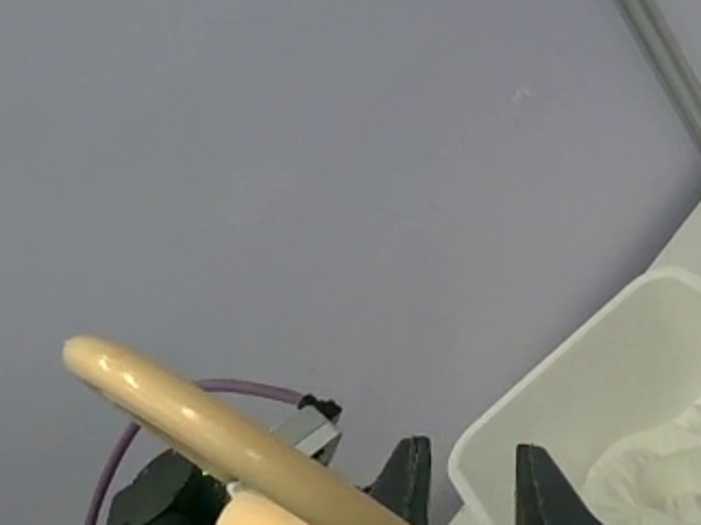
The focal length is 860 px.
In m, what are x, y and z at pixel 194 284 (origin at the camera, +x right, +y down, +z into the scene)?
(-0.141, 0.022, 0.828)

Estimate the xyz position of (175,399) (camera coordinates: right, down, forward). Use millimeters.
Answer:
(-18, 14, 91)

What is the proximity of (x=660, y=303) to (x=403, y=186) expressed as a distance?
0.978ft

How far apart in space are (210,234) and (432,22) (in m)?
0.314

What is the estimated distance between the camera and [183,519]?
1.509 feet

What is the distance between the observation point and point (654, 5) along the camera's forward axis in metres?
0.991

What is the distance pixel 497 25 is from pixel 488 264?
259 millimetres

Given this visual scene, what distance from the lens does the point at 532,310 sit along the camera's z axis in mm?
1001

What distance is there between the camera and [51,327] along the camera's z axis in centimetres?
78.1

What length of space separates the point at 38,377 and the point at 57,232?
128mm

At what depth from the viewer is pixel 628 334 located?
0.766 metres

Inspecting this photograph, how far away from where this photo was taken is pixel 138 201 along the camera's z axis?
80.1cm

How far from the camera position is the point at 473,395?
0.980 metres

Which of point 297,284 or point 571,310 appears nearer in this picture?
point 297,284

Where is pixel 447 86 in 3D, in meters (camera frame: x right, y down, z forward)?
(0.104, -0.184, 0.917)

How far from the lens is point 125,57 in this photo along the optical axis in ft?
2.570

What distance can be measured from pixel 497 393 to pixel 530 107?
33.1 centimetres

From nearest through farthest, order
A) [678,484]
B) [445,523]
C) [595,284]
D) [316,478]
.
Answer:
[316,478]
[678,484]
[445,523]
[595,284]

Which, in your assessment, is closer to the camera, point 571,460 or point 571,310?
point 571,460

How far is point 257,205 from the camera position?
0.845m

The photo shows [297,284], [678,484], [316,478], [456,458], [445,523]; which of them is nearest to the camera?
[316,478]

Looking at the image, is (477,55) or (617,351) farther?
(477,55)

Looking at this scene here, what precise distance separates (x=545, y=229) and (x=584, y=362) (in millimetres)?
259
